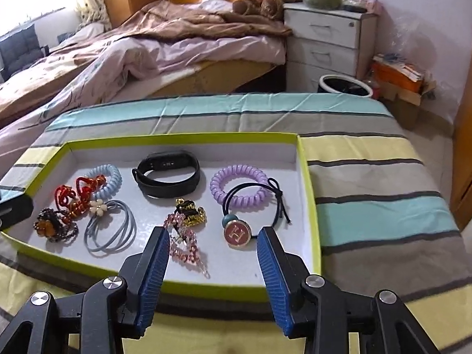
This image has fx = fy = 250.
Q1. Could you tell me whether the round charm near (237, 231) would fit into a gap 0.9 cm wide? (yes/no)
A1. no

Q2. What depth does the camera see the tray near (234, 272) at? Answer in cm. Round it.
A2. about 17 cm

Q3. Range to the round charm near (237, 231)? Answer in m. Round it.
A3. about 0.18 m

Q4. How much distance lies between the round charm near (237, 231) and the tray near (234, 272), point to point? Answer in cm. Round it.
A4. about 3 cm

